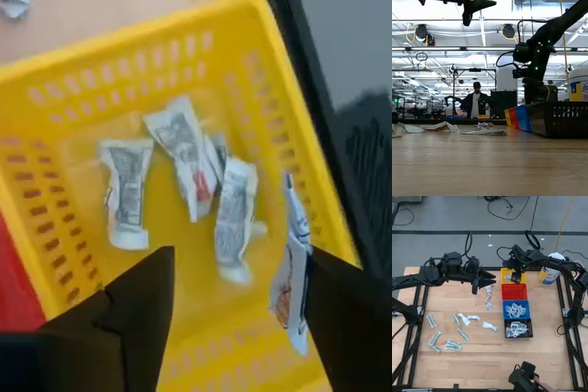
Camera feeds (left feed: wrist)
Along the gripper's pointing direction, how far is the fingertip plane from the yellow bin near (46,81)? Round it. 0.04m.
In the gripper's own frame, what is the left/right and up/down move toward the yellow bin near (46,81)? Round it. 0.07m to the left, 0.05m up.
